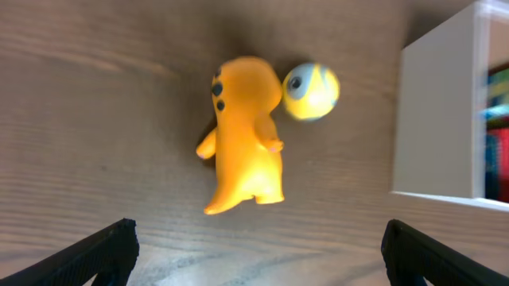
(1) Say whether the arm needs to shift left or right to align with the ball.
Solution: Right, I think.
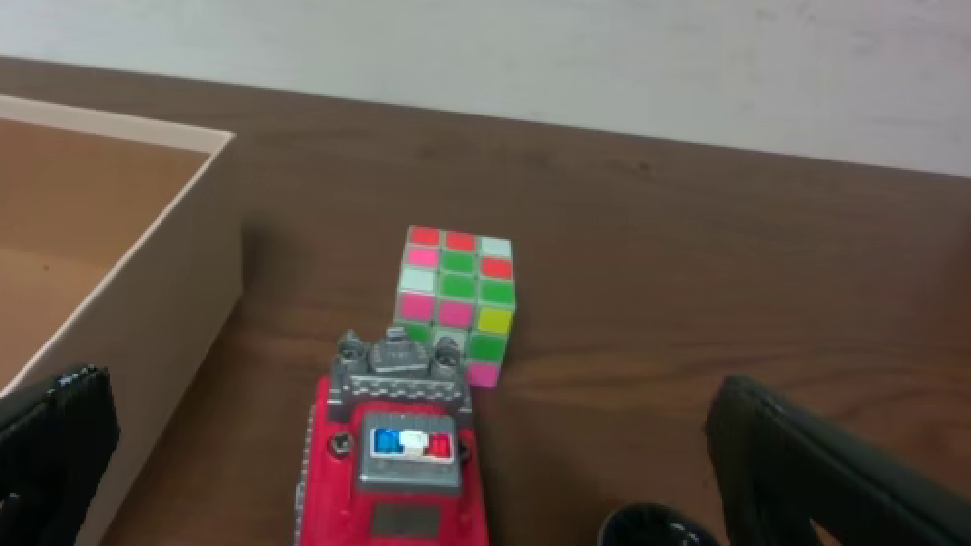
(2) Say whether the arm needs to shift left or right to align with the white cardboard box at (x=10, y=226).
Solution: Left, I think.
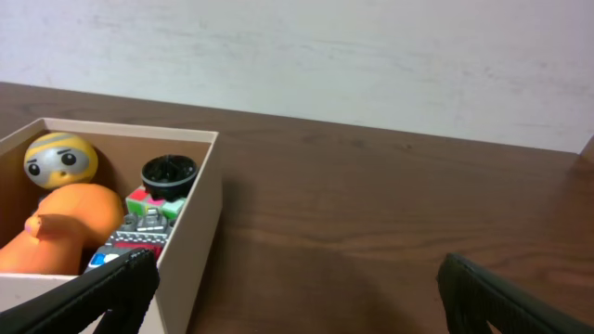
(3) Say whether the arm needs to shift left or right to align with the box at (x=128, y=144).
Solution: Left, I think.
